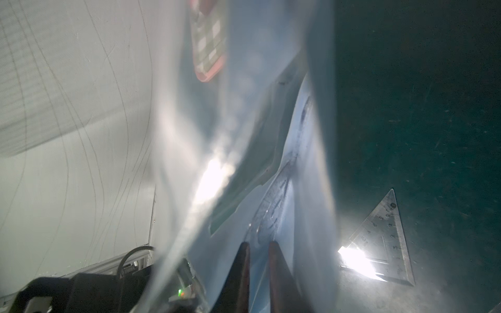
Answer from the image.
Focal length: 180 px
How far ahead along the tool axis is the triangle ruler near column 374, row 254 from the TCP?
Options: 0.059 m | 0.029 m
0.059 m
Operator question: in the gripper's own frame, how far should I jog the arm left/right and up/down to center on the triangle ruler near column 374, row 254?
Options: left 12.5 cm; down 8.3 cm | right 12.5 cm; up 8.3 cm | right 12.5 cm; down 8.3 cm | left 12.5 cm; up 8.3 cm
right 12.5 cm; down 8.3 cm
